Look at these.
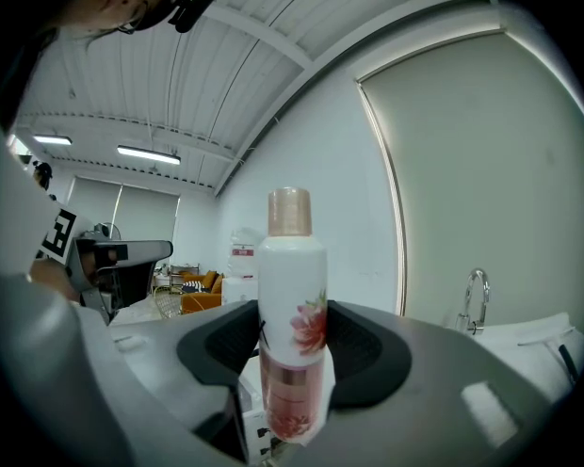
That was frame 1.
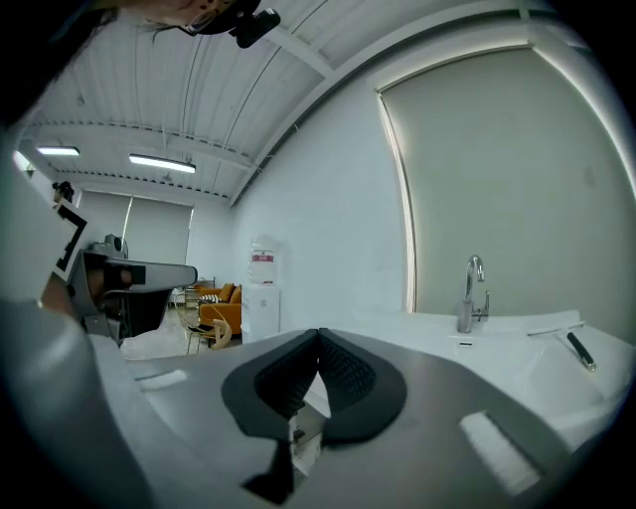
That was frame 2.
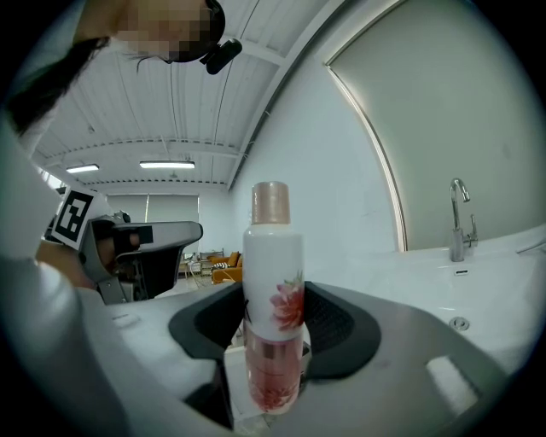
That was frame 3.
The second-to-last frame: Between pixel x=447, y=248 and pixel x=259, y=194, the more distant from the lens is pixel x=259, y=194.
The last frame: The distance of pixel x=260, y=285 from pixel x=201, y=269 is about 14 ft.
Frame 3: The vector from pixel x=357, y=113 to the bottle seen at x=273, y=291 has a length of 3 ft.
